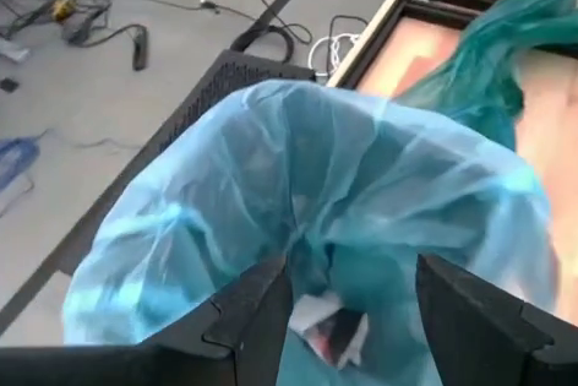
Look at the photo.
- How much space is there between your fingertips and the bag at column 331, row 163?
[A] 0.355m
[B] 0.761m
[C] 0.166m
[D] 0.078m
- C
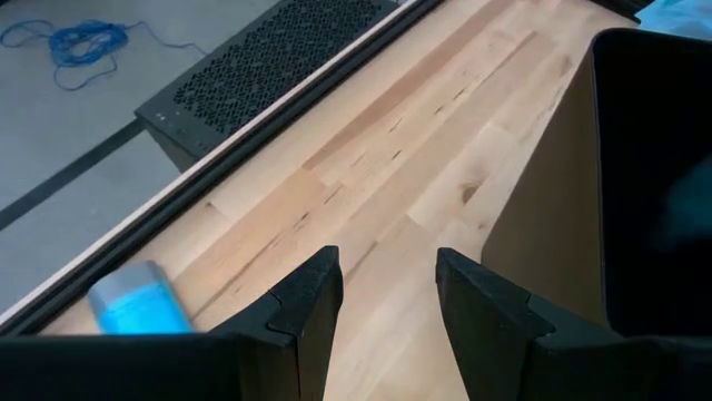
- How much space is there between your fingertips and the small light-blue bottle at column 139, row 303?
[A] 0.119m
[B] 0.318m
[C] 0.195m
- B
